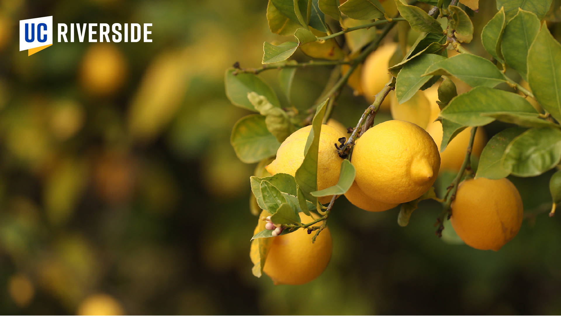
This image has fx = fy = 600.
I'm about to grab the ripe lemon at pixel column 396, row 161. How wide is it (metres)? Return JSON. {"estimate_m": 0.059}
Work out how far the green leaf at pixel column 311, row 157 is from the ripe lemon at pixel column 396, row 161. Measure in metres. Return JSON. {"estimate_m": 0.060}
